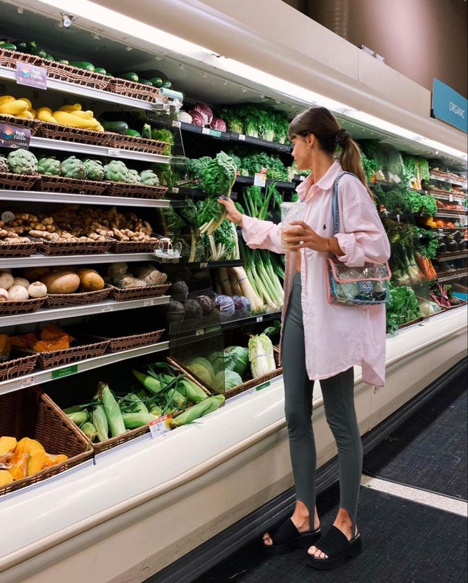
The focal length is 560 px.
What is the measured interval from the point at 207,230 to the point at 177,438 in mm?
1195

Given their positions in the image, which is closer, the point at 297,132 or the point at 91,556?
the point at 91,556

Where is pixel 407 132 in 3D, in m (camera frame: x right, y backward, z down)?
(1.43, -4.64, -1.31)

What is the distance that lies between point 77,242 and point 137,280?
1.31 feet

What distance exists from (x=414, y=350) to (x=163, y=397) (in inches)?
96.4

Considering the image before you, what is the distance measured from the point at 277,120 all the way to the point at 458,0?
473 centimetres

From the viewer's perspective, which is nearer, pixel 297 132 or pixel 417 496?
pixel 297 132

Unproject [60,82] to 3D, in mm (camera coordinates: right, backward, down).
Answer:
(-700, -2264, -843)

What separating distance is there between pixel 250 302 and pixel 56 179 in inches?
64.3

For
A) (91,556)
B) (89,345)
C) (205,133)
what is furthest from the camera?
(205,133)

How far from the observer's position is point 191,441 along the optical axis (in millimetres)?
2471

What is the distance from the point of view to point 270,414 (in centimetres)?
287

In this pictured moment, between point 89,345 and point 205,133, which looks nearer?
point 89,345

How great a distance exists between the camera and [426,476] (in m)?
3.62

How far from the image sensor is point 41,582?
1860 millimetres

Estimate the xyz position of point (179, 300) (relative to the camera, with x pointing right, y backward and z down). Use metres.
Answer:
(-0.27, -2.83, 0.04)

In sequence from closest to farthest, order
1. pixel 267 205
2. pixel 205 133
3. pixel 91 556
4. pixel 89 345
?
1. pixel 91 556
2. pixel 89 345
3. pixel 205 133
4. pixel 267 205

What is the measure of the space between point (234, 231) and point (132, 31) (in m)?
1.46

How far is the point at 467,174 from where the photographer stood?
278 inches

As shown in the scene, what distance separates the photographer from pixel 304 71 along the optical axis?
3045mm

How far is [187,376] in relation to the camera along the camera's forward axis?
2873mm

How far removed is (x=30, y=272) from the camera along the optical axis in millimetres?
2396

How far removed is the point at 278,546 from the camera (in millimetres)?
2697
